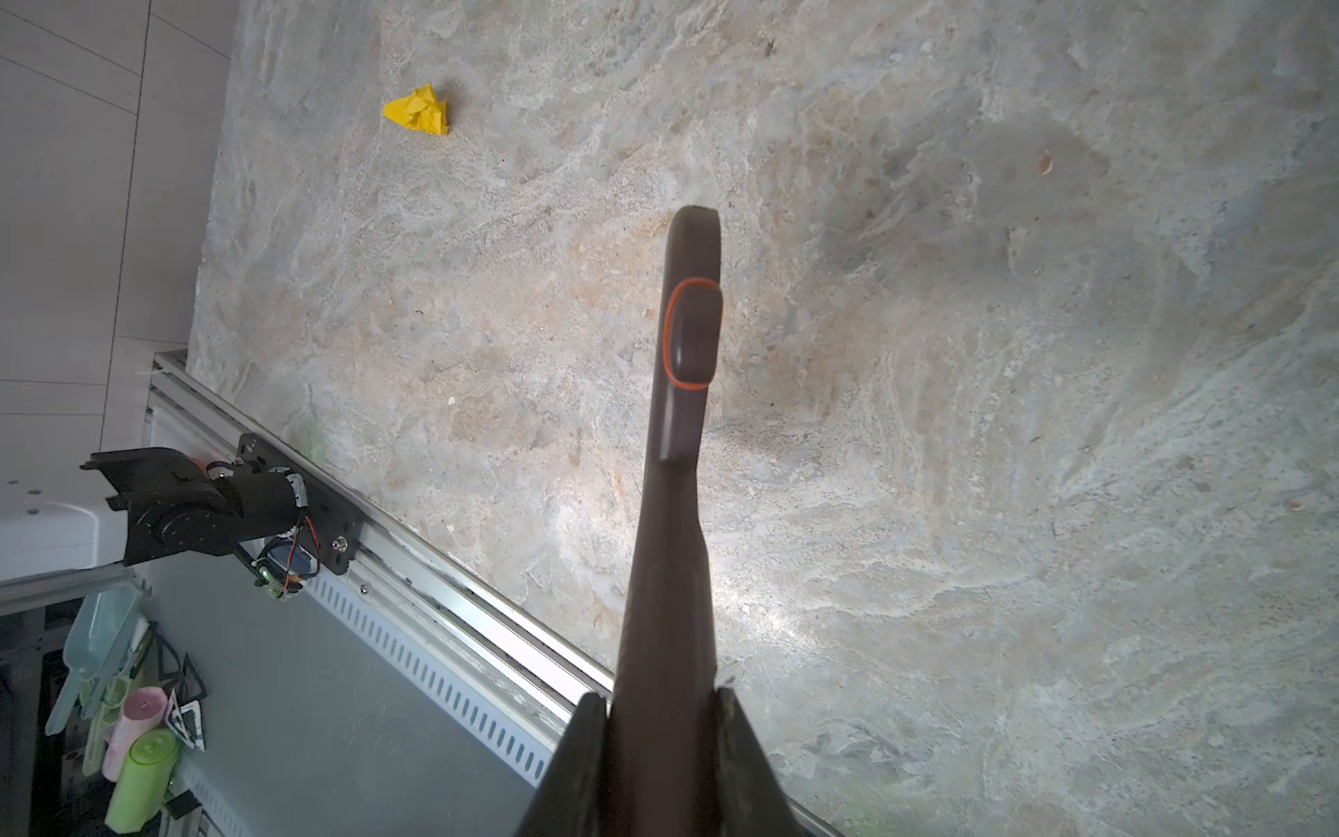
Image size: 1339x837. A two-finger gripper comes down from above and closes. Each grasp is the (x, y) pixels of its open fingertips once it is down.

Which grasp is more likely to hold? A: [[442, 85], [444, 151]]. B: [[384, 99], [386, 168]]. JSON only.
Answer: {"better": "A", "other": "misses"}

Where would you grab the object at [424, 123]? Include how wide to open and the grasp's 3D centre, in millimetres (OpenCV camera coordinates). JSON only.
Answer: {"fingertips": [[420, 77], [428, 168]], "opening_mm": 73, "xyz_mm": [-193, -270, 410]}

